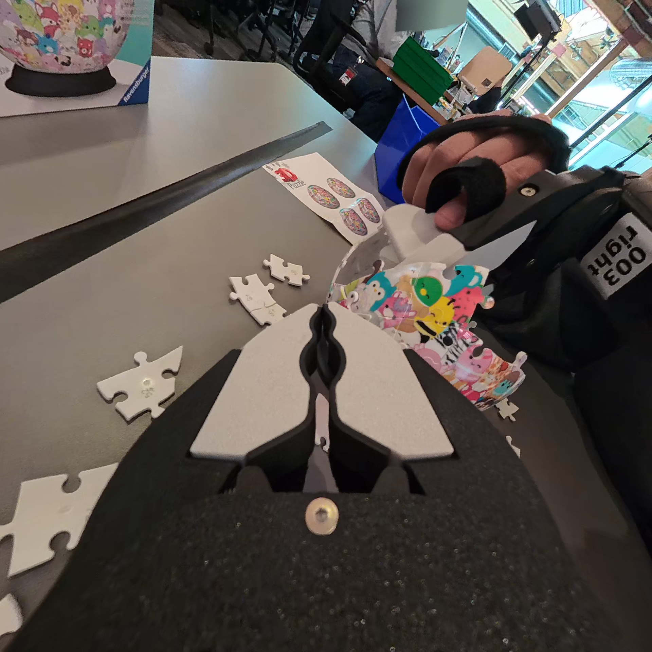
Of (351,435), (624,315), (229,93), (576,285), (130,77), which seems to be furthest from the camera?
(229,93)

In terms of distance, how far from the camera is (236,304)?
0.643 feet

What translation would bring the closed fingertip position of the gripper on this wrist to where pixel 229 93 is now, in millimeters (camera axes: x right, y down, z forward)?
(-131, -310, 233)

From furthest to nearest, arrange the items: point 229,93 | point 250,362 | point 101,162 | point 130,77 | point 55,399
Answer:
point 229,93 > point 130,77 > point 101,162 > point 55,399 > point 250,362

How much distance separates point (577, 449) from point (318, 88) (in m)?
2.324

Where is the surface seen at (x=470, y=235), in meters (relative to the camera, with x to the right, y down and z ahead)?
(0.068, -0.043, 0.128)

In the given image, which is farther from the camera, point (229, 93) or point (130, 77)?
point (229, 93)

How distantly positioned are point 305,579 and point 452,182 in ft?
0.548

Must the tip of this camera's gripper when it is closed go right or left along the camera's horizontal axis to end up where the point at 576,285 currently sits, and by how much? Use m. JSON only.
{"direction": "right", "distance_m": 0.306}

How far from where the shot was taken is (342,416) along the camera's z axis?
0.072 m

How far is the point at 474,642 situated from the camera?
3.7 centimetres

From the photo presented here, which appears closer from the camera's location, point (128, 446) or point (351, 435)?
point (351, 435)

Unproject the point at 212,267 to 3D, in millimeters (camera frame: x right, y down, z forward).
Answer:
(-84, -43, 203)

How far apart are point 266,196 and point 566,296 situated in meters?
0.383

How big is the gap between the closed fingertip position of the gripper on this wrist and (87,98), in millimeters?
266

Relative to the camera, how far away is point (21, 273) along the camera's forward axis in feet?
0.456

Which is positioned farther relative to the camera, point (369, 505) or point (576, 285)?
point (576, 285)

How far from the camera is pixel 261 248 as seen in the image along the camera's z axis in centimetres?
24.1

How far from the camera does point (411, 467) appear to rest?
6.1 cm

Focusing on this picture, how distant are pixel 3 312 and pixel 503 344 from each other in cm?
48.1

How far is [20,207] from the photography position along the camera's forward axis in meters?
0.156

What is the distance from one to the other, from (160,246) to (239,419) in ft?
0.558

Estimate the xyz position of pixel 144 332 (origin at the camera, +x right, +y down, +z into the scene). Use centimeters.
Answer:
(-10.2, 0.4, 15.4)

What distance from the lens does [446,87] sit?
1.306m

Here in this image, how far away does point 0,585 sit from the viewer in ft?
0.293

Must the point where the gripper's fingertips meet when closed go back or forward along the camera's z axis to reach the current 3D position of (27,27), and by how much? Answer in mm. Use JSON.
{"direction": "forward", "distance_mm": 21}

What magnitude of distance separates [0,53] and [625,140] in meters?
6.868
